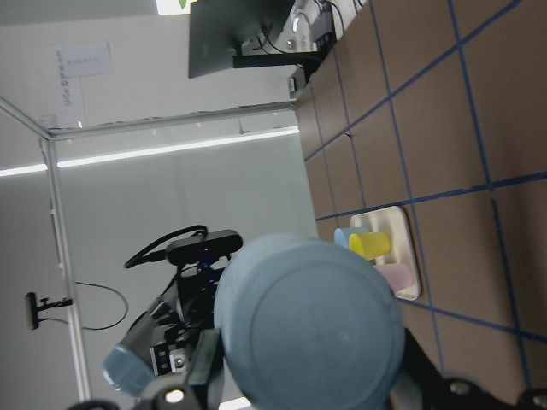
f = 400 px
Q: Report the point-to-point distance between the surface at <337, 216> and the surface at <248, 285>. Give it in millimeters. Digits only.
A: 1226
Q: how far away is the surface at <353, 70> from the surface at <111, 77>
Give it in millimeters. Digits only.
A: 2014
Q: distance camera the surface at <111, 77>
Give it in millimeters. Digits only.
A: 2546
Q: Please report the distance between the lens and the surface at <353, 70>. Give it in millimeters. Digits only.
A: 1040
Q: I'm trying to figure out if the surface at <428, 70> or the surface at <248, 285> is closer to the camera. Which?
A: surface at <248, 285>
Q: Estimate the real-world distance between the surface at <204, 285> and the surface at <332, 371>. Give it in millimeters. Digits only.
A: 324
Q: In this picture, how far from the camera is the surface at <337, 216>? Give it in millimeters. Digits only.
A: 1339
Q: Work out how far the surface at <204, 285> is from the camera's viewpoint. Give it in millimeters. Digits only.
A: 436
